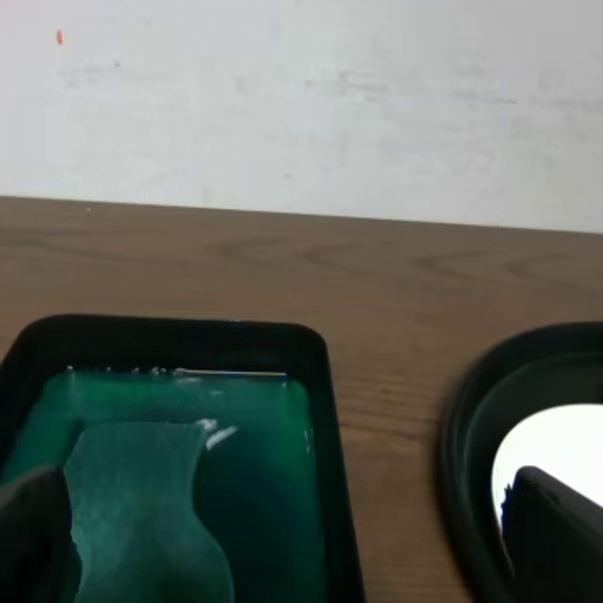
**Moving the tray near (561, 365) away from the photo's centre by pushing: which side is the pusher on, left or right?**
left

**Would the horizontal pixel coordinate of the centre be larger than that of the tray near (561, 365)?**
no

